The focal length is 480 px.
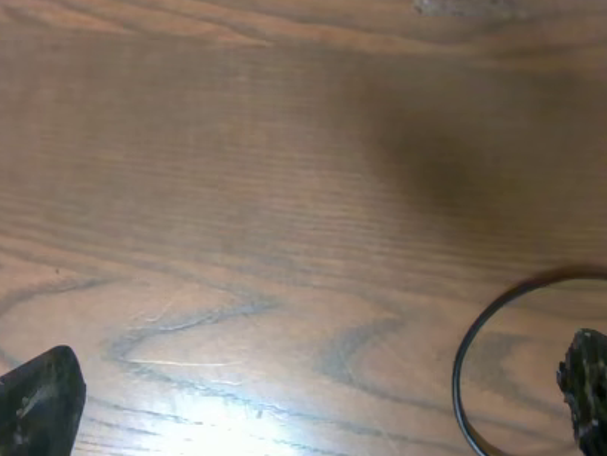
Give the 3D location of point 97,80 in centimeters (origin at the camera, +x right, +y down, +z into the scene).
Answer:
(-15.1, -10.8, 34.8)

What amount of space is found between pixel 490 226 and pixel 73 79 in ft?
1.028

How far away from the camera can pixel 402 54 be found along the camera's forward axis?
33.8 cm

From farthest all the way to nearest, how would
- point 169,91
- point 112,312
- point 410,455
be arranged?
point 169,91 → point 112,312 → point 410,455

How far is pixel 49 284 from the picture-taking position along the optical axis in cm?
32.8

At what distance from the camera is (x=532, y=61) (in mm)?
332

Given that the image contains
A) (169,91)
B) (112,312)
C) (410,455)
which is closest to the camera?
(410,455)

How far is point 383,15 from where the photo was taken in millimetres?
344

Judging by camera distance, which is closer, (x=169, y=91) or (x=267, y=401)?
(x=267, y=401)

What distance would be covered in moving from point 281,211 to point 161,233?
0.273 ft

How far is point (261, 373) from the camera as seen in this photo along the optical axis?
1.021 feet

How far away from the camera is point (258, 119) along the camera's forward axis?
33.7 centimetres

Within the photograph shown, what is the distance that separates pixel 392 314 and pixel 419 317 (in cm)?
1.7

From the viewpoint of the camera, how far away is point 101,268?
32.7 cm

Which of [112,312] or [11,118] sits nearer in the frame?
[112,312]

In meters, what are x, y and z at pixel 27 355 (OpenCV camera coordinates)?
(-0.182, 0.084, 0.321)

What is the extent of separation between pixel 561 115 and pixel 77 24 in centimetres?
35.7

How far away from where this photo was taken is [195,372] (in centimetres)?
31.4

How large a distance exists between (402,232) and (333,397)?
0.114 meters

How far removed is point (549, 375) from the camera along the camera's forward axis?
300mm

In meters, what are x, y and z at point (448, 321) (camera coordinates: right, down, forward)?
(0.093, 0.060, 0.309)

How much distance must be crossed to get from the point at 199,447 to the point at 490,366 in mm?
190
